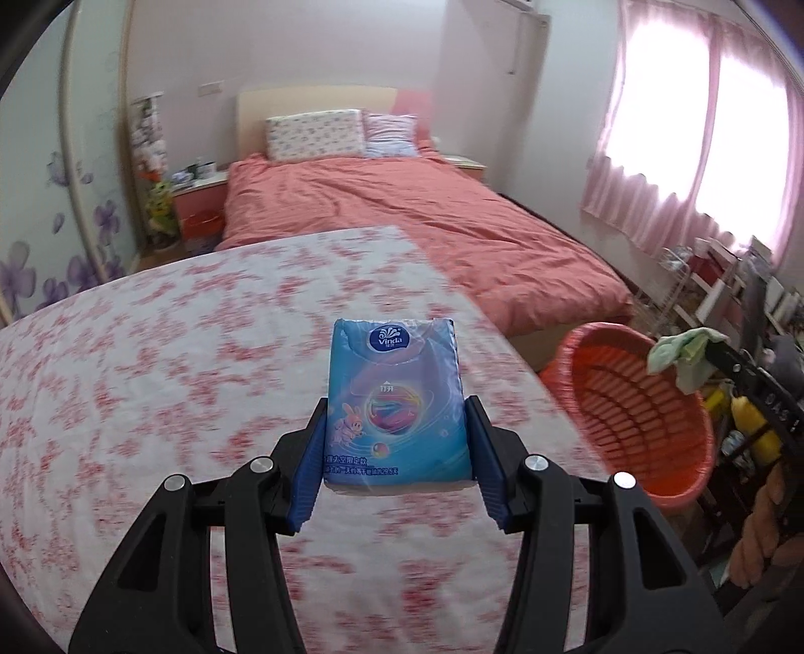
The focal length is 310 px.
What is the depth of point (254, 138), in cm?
167.0
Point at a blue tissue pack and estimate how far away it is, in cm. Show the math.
Pixel: (395, 416)
Edge pixels: (329, 403), (463, 402)
Size in the image = √((463 - 329)² + (403 - 402)²) = 134 px
True size ≈ 4.8 cm
Distance from the camera = focal length · true size / size in the image = 310 · 4.8 / 134 = 11.1 cm
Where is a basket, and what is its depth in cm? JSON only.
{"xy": [648, 430], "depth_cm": 36.1}
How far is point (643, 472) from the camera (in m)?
0.34
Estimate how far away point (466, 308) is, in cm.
34.8
